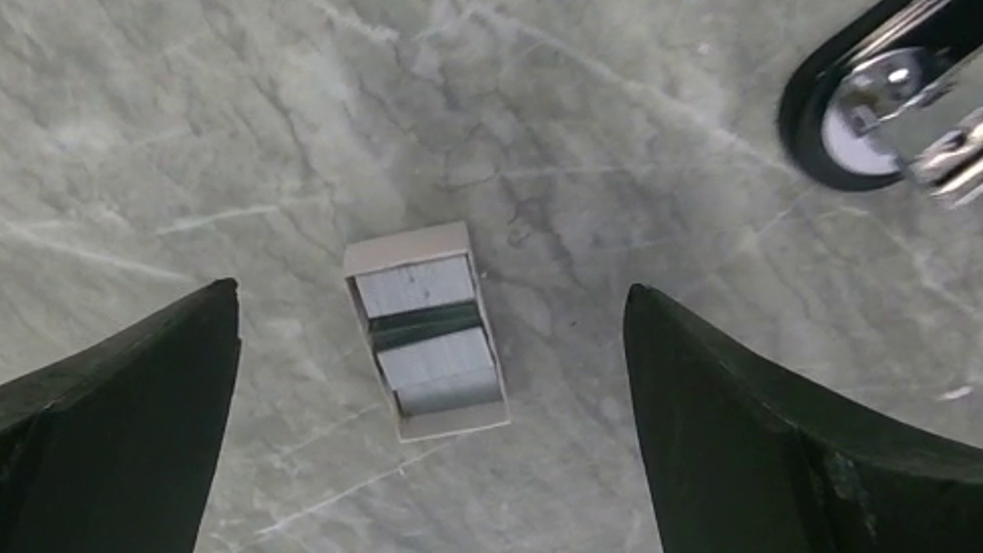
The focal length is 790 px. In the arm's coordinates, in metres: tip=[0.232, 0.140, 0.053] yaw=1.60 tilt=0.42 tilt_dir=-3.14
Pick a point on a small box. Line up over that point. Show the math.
Small box: pixel (411, 282)
Where the gripper would land: (433, 206)
Error right in the image ≈ -0.005 m
Error up in the image ≈ -0.013 m
Image right, in the arm's axes = (cos(yaw), sin(yaw)) = (cos(1.60), sin(1.60)) = (-0.029, 1.000)
Image up, in the arm's axes = (-sin(yaw), cos(yaw)) = (-1.000, -0.029)
Move = error right * image right + error up * image up = -0.005 * (-0.029, 1.000) + (-0.013) * (-1.000, -0.029) = (0.013, -0.005) m
Target = tip + move = (0.232, 0.140) + (0.013, -0.005) = (0.245, 0.135) m
Length of the move = sqrt(0.013^2 + (-0.005)^2) = 0.014 m
Lined up already (within 0.02 m)? 0.014 < 0.02, so yes
